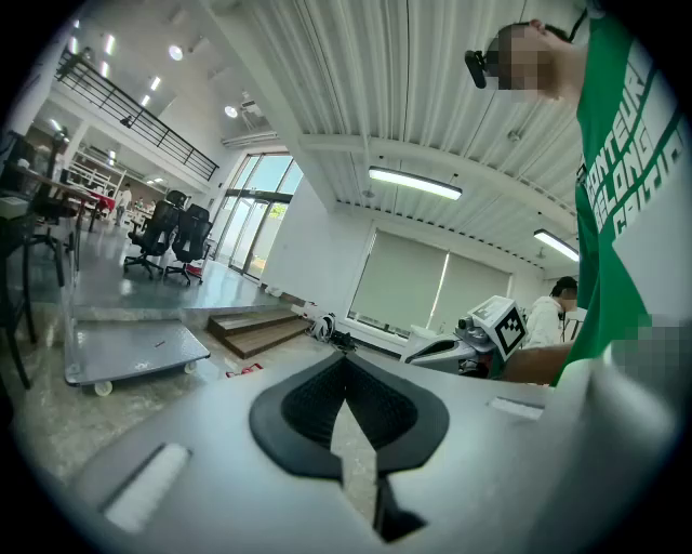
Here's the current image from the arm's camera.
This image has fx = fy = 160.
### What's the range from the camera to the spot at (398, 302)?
11.4 ft

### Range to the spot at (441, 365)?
0.7 ft

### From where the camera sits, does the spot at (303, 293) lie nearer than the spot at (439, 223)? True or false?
false

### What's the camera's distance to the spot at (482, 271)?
10.4 ft

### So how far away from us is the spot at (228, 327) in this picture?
5.3 ft

